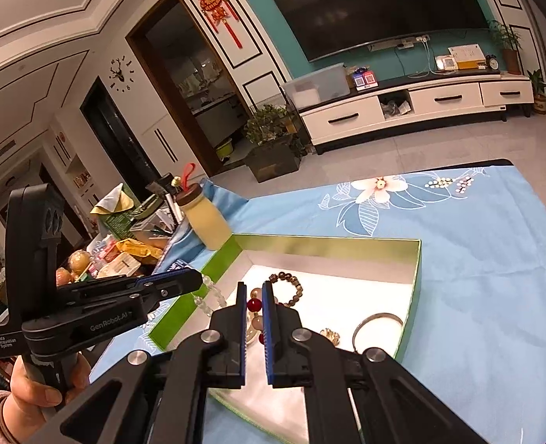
point (261, 397) distance from lens ... 20.9 cm
camera depth of point (107, 149) ... 303.4 cm
closer: point (260, 376) or point (301, 404) ... Point (301, 404)
nearer item, point (104, 143) vs point (235, 401) ... Point (235, 401)
measured distance point (260, 376) to point (301, 404) ... 6.3 cm
depth reading for point (248, 27) ... 152.1 cm
